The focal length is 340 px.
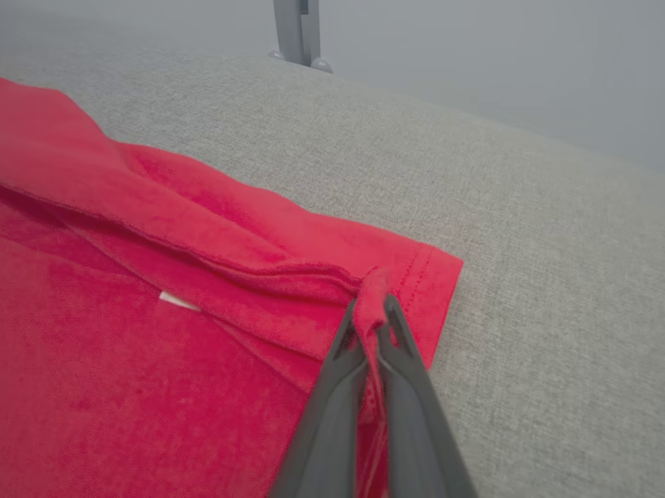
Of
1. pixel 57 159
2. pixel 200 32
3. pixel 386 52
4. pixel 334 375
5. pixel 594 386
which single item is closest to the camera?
pixel 334 375

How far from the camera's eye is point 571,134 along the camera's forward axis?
0.44 meters

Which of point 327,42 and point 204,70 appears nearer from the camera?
point 204,70

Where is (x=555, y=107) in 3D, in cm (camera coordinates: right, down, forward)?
(29.6, -18.9, 43.5)

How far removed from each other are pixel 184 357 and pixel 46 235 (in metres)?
0.07

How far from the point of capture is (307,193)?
167 millimetres

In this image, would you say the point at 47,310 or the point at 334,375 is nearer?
the point at 334,375

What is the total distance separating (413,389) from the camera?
6.4 centimetres

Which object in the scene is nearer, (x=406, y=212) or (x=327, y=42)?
(x=406, y=212)

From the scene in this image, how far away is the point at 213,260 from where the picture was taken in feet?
0.38

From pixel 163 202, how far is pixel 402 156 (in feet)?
0.41

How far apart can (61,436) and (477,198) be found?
0.602 feet

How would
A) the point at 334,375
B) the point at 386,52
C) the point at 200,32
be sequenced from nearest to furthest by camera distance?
the point at 334,375
the point at 386,52
the point at 200,32

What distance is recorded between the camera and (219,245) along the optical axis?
0.12 m

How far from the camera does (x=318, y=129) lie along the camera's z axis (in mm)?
209

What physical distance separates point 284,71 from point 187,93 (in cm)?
7.8

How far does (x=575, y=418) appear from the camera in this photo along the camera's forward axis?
3.87 inches

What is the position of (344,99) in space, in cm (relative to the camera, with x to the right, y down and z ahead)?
(0.9, -10.3, 24.4)

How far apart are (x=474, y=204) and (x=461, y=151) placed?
5.3 cm

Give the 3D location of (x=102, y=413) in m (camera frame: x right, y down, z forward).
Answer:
(-0.063, 0.045, 0.095)

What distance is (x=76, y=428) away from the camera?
3.61 inches

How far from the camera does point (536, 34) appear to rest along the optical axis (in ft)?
1.31

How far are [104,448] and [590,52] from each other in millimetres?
545
